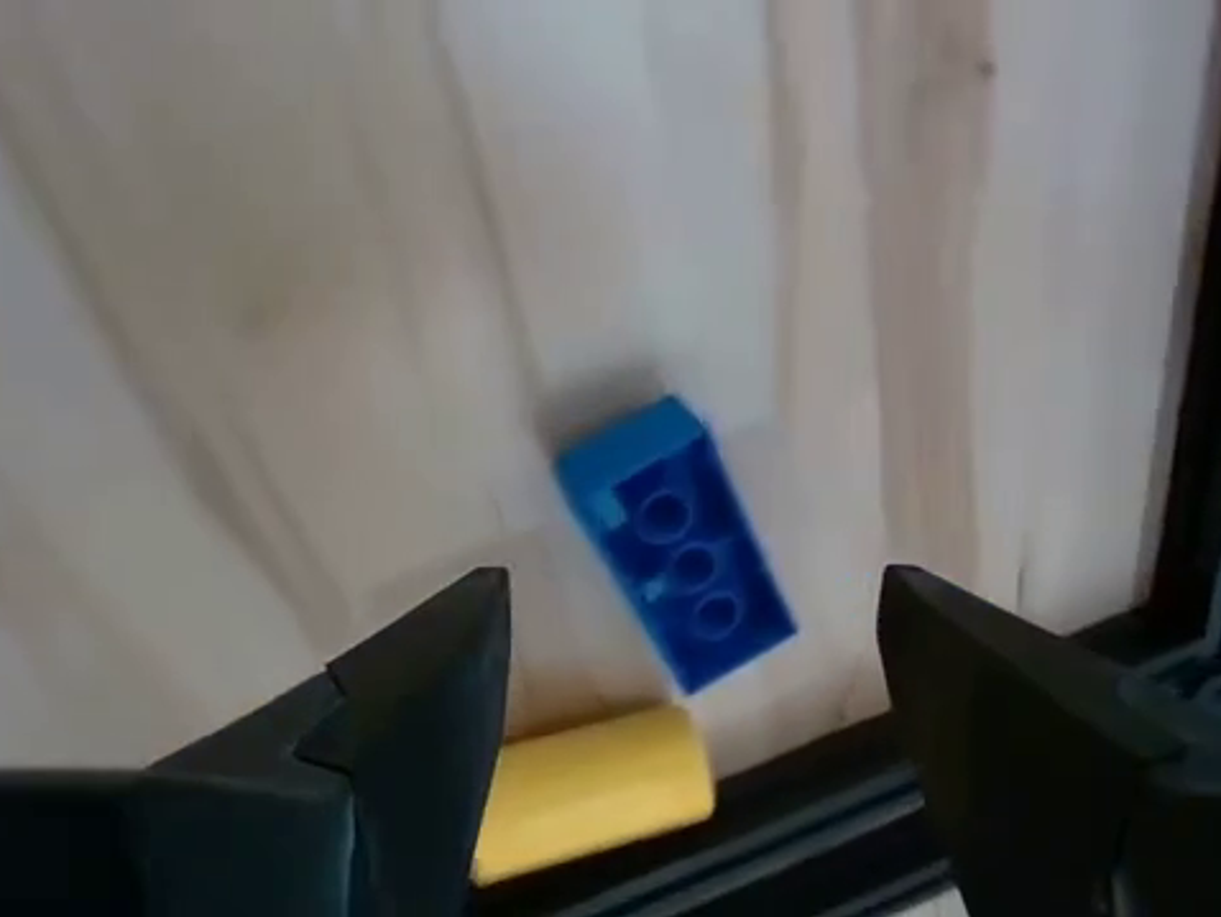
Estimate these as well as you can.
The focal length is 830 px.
narrower than 0.07 metres, the blue brick near (678,542)? Answer: Yes.
Tell me the distance from the viewpoint to the yellow cylinder near (588,777). Answer in a sentence. Answer: The camera is 0.201 metres from the yellow cylinder near (588,777).
So how far away from us is the blue brick near (678,542) in this picture? Tell me briefly. Answer: Maybe 0.180 metres.
